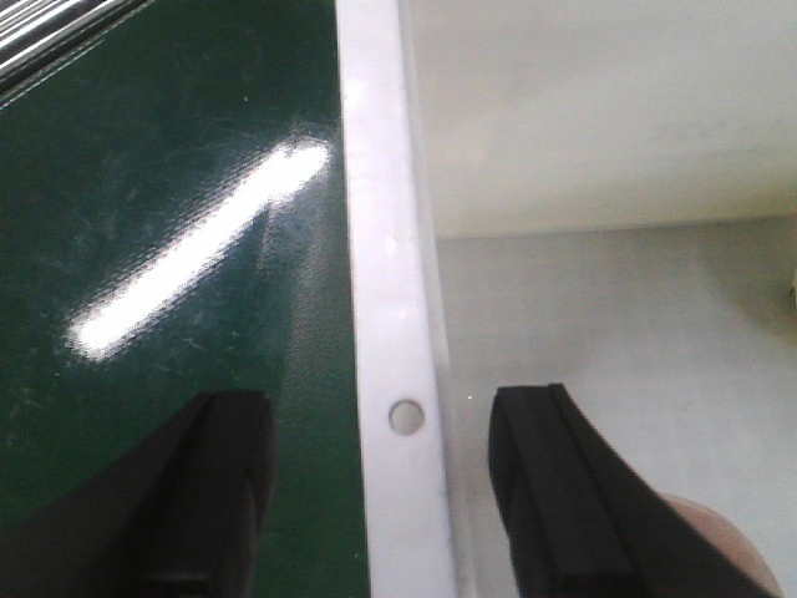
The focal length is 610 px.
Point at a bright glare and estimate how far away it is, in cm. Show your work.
Location: (167, 277)
Opposite edges: (79, 349), (320, 144)
Apparent size = sqrt((320 - 79)**2 + (349 - 144)**2) = 316 px
Real size ~ 18.4 cm
Depth = focal length * real size / apparent size = 610 * 18.4 / 316 = 35.5 cm
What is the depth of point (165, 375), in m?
0.337
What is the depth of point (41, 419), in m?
0.327
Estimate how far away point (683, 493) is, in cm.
31.0
